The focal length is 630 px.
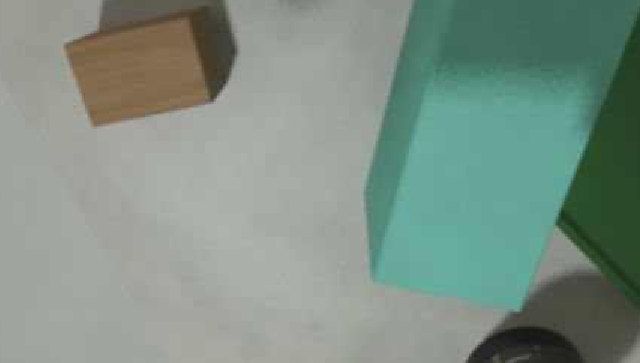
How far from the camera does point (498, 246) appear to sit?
0.207m

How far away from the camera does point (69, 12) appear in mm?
264

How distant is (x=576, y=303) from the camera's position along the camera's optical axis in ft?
1.009

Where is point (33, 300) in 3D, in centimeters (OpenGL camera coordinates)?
(-14.7, -6.1, -31.9)

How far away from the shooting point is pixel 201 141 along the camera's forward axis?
0.929ft

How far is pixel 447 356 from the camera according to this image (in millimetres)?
321

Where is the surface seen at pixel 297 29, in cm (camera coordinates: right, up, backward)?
(-0.9, 6.3, -26.4)

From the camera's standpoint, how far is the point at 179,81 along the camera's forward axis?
235 millimetres

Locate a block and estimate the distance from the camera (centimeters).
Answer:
(513, 54), 18.5 centimeters

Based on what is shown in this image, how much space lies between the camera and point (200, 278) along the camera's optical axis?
0.309m

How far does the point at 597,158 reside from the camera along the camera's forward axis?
27.8 centimetres
